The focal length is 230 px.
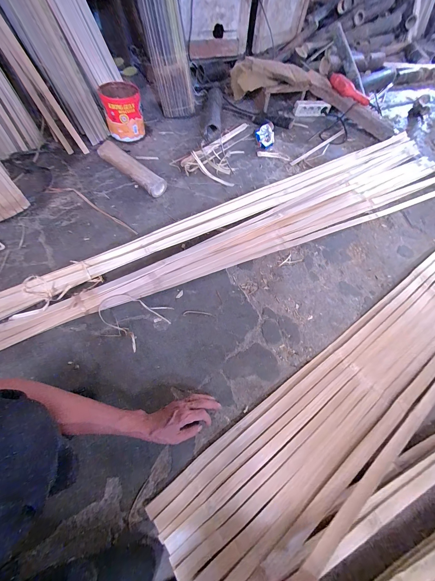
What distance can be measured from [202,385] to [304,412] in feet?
0.812

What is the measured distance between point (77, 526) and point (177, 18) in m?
1.768

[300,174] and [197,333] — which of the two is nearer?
[197,333]

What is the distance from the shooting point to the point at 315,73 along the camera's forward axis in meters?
1.280

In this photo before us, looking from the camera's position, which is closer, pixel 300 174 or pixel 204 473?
pixel 204 473

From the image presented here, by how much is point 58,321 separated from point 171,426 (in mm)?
378

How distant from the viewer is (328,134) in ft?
3.843

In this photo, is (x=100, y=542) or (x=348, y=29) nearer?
(x=100, y=542)

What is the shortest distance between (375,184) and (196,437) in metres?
1.148

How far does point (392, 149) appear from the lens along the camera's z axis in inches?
43.56

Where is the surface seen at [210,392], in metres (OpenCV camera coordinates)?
(-0.017, 0.244, 0.555)

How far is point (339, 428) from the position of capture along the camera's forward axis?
1.744ft

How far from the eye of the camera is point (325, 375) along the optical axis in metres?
0.589

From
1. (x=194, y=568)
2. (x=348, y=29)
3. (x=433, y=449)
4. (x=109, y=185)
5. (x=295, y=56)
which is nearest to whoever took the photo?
(x=194, y=568)

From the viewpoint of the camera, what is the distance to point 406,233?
2.896 feet

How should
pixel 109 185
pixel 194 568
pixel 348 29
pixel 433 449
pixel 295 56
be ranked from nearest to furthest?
pixel 194 568 → pixel 433 449 → pixel 109 185 → pixel 295 56 → pixel 348 29

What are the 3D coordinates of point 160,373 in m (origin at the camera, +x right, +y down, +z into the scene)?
(-0.140, 0.205, 0.573)

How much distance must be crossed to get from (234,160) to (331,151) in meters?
0.498

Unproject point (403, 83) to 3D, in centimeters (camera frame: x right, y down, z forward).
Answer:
(122.9, -136.4, 153.3)

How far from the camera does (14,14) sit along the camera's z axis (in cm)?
85.2

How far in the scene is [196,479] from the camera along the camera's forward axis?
47.0cm

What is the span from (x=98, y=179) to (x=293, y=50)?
1.491m

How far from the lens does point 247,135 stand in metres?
1.118
